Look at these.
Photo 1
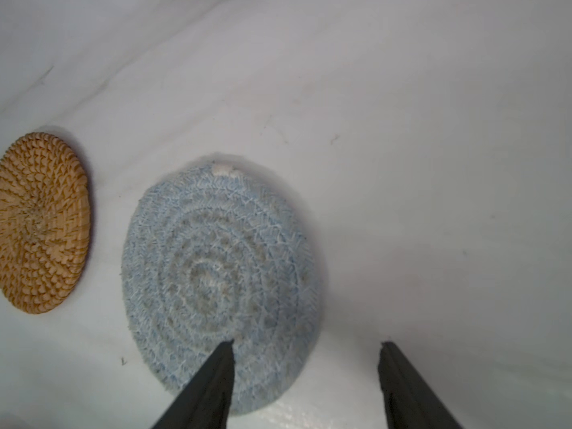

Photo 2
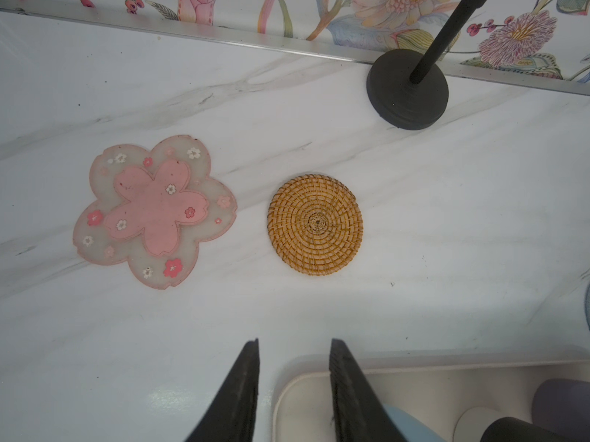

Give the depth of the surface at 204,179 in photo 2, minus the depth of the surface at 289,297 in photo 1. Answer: 6.4 inches
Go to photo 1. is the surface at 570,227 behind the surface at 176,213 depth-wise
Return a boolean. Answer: false
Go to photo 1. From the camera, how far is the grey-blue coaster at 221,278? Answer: 4.8 inches
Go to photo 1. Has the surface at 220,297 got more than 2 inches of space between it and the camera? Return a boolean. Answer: true
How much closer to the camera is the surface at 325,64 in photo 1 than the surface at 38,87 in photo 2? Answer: 6.5 inches
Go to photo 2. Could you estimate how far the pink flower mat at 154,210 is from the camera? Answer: 10.1 inches
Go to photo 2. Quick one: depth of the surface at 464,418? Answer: 9.8 inches
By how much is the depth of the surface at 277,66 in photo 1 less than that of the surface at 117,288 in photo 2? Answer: 4.8 inches
